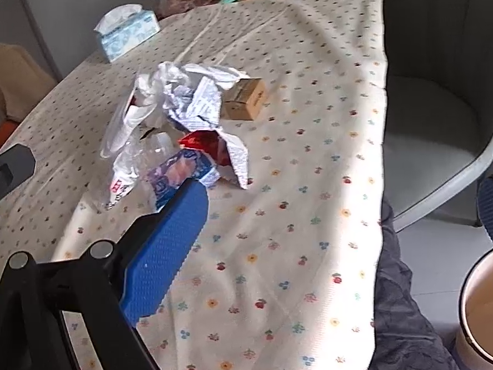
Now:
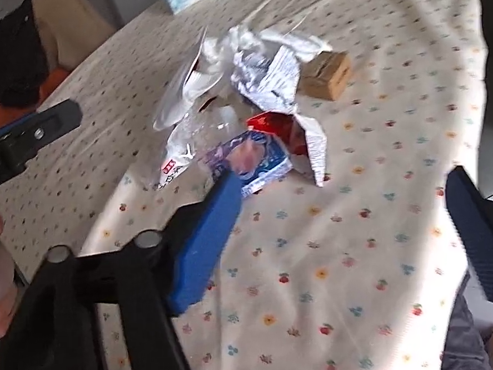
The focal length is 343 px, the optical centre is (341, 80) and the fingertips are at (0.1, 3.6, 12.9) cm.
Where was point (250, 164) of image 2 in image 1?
[185, 176]
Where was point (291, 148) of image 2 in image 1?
[218, 161]
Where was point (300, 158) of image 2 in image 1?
[226, 168]
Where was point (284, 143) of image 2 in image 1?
[211, 157]
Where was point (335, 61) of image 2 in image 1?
[251, 85]
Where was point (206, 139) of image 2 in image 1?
[146, 162]
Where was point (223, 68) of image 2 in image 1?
[156, 99]
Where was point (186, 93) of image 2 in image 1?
[126, 121]
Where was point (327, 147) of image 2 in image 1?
[248, 157]
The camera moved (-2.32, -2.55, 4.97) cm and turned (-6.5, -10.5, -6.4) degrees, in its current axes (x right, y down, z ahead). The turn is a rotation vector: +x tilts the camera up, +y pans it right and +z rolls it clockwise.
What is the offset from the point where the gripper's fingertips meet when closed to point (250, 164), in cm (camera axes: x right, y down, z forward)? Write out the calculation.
In image 1: (185, 176)
Lens distortion: too large to triangulate
Estimated depth ≈ 25.5 cm
Right of the camera ≈ -7.0 cm
Down from the camera ≈ 6.5 cm
Offset = (right, down, depth) - fingertips = (-7.0, 6.5, 25.5) - (0.1, 3.6, 12.9) = (-7.1, 2.9, 12.6) cm
Would the fingertips close on that exact spot? no
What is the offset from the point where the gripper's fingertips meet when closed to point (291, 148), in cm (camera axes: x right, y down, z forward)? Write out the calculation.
In image 1: (218, 161)
Lens distortion: too large to triangulate
Estimated depth ≈ 26.4 cm
Right of the camera = (x - centre x) × depth / focal length = (291 - 341) × 26.4 / 343 = -3.8 cm
Down from the camera = (y - centre y) × depth / focal length = (148 - 80) × 26.4 / 343 = 5.2 cm
Offset = (right, down, depth) - fingertips = (-3.8, 5.2, 26.4) - (0.1, 3.6, 12.9) = (-3.9, 1.6, 13.5) cm
Would the fingertips close on that exact spot? no
